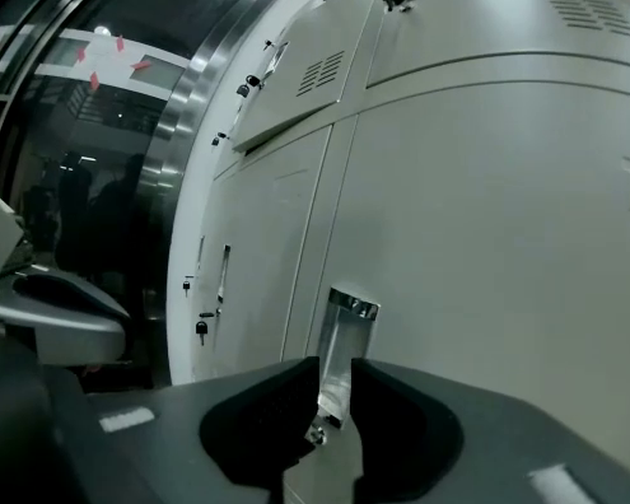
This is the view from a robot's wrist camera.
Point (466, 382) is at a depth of 6 cm.
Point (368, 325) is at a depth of 11 cm.
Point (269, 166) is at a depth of 27 cm.
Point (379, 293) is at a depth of 11 cm.
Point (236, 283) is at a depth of 29 cm.
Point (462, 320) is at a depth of 7 cm.
